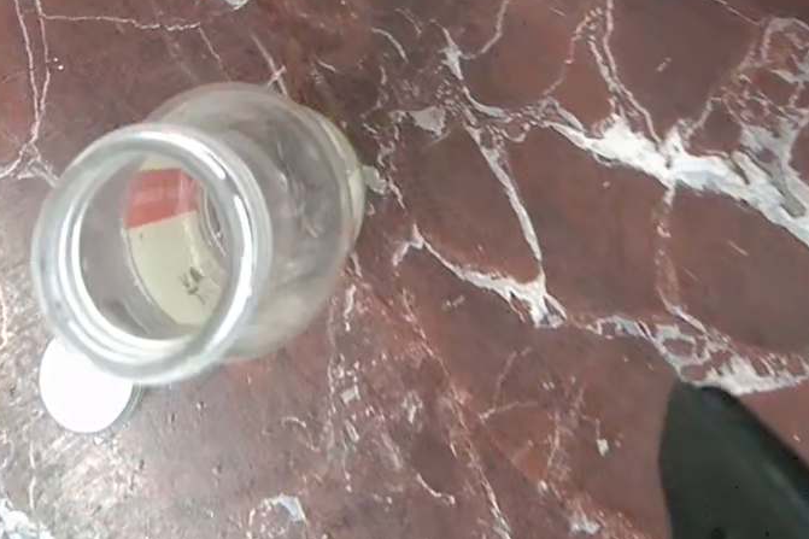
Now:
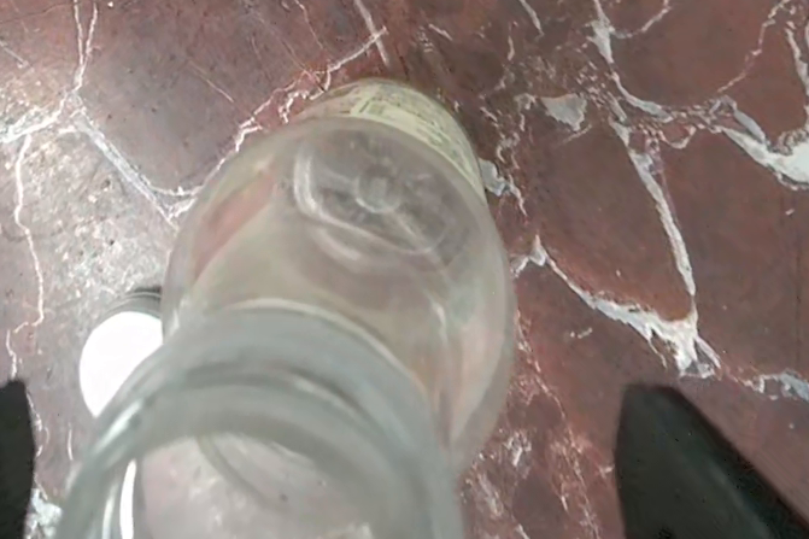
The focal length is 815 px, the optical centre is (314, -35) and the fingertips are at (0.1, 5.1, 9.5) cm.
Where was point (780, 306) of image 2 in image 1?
[606, 261]
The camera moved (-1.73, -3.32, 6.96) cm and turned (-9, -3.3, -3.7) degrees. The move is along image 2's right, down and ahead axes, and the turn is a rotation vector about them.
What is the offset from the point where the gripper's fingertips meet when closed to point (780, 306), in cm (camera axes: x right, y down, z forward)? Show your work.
In image 1: (606, 261)
Lens distortion: small
Corrected for the turn = (606, 261) rotated by (9, 3.3, 3.7) degrees = (630, 147)
Disparity in y = 147 − 306 = -159 px
Pixels from centre = 147 − (-35) = 182 px
Depth = (focal length × move down − pixels from centre × move ahead) / disparity = (815 × (-3.32) − 182 × 6.96) / (-159) = (-2705.8 − 1266.72) / (-159) = -3972.52 / (-159) = 25.0 cm
Right of the camera ≈ 14.3 cm
Down from the camera ≈ 9.8 cm
Offset = (right, down, depth) − fingertips = (14.3, 9.8, 25.0) − (0.1, 5.1, 9.5) = (14.2, 4.7, 15.5) cm
Between the fingers? no
